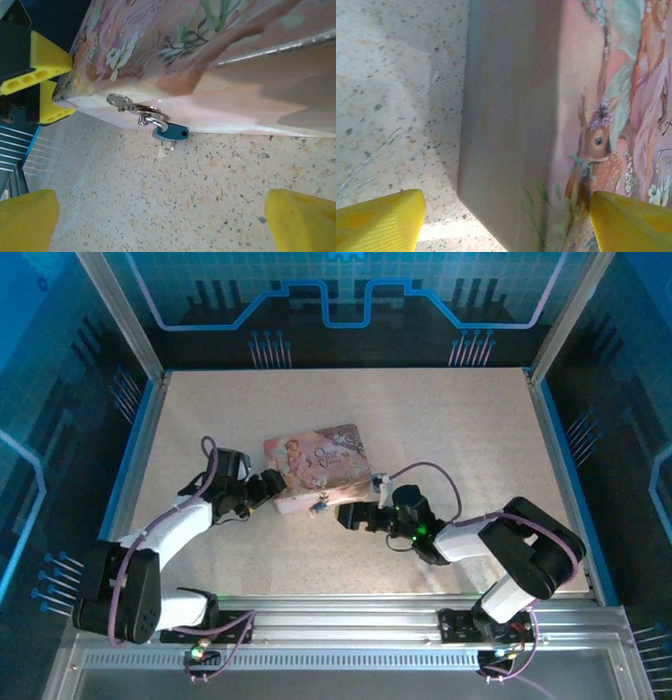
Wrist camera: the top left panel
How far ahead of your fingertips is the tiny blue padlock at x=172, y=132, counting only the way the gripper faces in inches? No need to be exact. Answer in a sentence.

In the pointing direction, the distance still to close between the jaws and the tiny blue padlock at x=172, y=132 is 3 inches.

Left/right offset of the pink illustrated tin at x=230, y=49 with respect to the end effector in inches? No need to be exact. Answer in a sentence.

Relative to the jaws, the side-to-side position of the pink illustrated tin at x=230, y=49 is 1 inch to the right.

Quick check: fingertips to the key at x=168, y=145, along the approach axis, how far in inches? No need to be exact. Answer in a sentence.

Looking down the gripper's axis, the fingertips are behind the key at x=168, y=145 by 4 inches.

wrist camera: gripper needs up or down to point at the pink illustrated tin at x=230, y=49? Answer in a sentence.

For pointing at the pink illustrated tin at x=230, y=49, the required shift in the wrist image is up.

